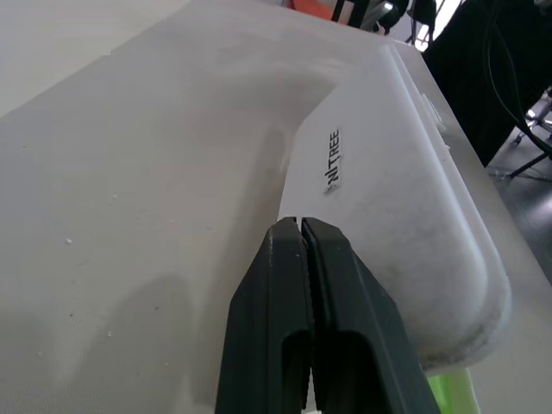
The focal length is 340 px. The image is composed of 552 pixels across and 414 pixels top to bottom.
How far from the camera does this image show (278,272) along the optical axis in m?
0.066

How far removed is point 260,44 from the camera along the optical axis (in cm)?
38.9

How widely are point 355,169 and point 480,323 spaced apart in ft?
0.224

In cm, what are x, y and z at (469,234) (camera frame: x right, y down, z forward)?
(4.7, 0.6, 8.1)

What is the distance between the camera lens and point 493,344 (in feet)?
0.229

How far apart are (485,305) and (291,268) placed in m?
0.043

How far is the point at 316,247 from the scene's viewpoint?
74 millimetres

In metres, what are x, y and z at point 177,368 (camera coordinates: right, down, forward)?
(-0.036, 0.059, 0.124)

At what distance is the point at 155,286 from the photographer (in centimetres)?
14.6

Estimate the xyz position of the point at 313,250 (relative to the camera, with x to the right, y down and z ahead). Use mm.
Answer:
(8, 9, 74)

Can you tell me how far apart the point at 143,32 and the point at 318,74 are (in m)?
0.185

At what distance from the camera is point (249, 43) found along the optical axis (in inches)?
15.10

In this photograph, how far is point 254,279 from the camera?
68 millimetres

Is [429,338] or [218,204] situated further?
[218,204]

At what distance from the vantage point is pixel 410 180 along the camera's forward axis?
0.332 ft

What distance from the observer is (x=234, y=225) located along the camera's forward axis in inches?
7.10

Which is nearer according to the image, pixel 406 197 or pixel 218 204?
pixel 406 197

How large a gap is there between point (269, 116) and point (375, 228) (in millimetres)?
192

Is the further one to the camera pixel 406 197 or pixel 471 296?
pixel 406 197

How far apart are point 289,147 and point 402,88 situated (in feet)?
0.371

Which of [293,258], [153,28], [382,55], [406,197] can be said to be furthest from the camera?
[153,28]

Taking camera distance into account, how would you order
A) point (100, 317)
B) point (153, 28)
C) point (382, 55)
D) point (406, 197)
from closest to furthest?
point (406, 197), point (100, 317), point (382, 55), point (153, 28)

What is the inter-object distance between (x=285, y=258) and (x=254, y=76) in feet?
0.951
